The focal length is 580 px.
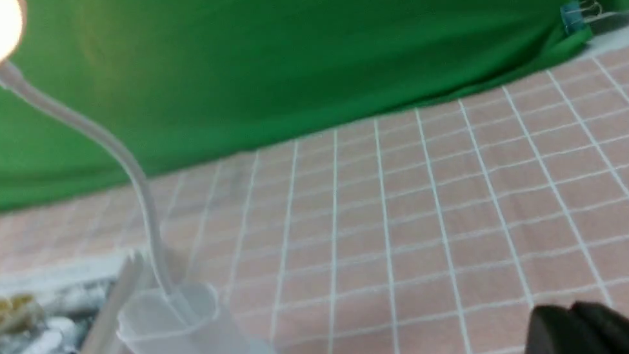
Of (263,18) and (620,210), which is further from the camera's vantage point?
(263,18)

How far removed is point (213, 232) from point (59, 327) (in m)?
0.165

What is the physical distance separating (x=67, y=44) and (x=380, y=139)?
1.151 feet

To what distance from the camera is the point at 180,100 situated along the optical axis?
26.95 inches

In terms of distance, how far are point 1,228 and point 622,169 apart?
0.688m

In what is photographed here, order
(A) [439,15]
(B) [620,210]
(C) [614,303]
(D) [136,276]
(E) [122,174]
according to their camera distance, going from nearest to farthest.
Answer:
(C) [614,303], (B) [620,210], (D) [136,276], (A) [439,15], (E) [122,174]

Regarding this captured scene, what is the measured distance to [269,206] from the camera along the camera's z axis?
593 millimetres

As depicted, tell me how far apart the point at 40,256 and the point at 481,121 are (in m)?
0.491

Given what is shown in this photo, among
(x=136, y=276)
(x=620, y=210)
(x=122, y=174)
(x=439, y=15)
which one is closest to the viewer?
(x=620, y=210)

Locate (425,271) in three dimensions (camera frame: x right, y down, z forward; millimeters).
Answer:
(87, 74, 453)

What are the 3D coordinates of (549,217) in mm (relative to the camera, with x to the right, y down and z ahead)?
(187, 32, 454)

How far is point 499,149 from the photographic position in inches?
21.34

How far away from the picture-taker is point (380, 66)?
64.9cm

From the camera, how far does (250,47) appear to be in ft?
2.118

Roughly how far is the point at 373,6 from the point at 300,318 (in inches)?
13.30

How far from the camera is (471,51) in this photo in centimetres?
63.6

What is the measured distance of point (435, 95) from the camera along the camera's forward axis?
653 millimetres

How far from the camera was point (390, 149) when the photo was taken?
0.605 metres

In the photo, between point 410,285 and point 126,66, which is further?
point 126,66

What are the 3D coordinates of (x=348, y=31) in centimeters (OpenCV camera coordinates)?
(3.7, -15.6, 63.0)

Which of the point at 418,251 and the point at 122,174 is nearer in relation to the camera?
the point at 418,251

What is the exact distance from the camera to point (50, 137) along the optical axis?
2.372ft

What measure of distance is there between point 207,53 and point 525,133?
346 millimetres
